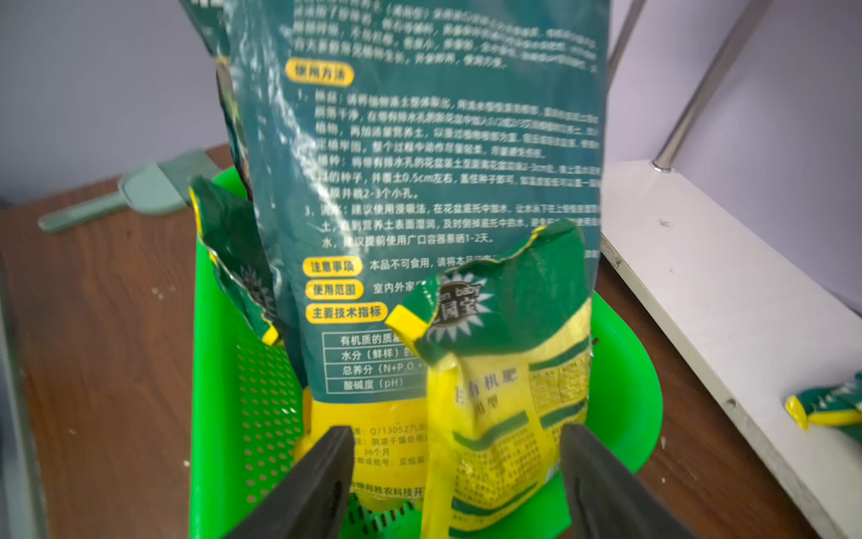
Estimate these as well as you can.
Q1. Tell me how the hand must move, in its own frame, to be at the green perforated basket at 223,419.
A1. 125 mm to the left, then 57 mm down, then 53 mm forward.

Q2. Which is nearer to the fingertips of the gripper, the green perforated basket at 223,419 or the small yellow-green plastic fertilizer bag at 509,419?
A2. The small yellow-green plastic fertilizer bag.

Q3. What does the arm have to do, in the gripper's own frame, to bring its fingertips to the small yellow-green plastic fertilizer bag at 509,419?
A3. 29 mm to the right, then 39 mm down, then 40 mm forward.

